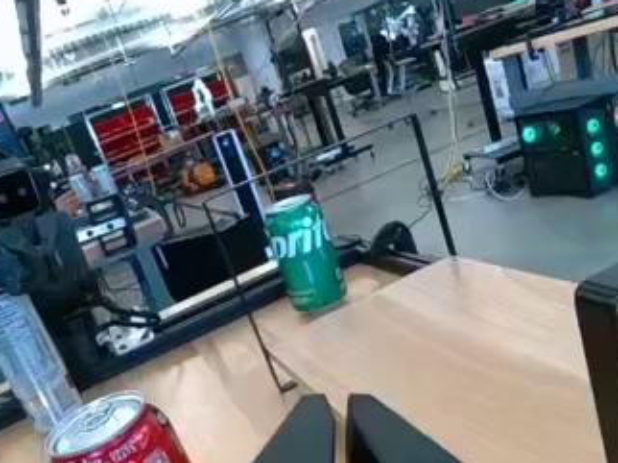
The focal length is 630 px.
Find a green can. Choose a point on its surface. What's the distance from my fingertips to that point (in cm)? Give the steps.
Where the fingertips would meet: pixel (336, 425), depth ≈ 10.9 cm
Green can: pixel (302, 250), depth ≈ 66.2 cm
Ahead = object depth − fingertip depth = 66.2 − 10.9 = 55.3 cm
Right of the fingertips ≈ 1.7 cm
Down from the fingertips ≈ -9.0 cm
Total distance = √(ahead² + right² + down²) = √(55.3² + 1.7² + (-9.0)²) = 56.1 cm
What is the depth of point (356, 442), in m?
0.09
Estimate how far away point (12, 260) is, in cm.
56.8
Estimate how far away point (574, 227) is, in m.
2.61
